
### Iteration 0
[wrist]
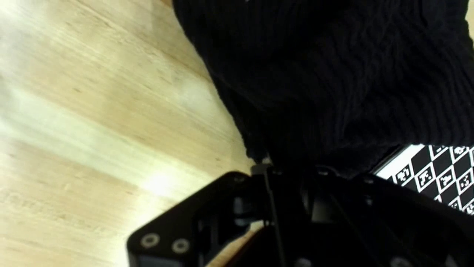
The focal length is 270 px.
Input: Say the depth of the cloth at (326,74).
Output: 6.0 inches
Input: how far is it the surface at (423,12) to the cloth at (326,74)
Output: 3.3 inches

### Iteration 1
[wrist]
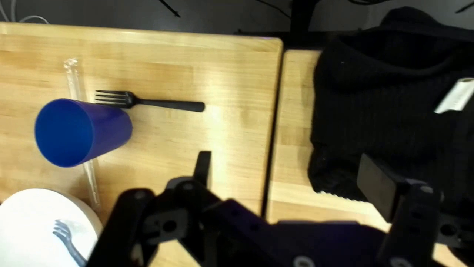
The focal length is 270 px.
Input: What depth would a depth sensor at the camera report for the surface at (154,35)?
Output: 15.1 inches
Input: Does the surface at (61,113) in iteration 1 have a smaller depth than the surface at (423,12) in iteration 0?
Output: no
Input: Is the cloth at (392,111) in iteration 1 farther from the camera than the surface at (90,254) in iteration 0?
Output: yes
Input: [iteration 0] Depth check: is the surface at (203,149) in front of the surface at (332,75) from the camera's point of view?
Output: no
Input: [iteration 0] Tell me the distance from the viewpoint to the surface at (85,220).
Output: 6.9 inches
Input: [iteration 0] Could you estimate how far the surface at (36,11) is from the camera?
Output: 5.6 inches
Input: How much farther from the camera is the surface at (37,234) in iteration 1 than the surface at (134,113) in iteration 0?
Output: 10.7 inches
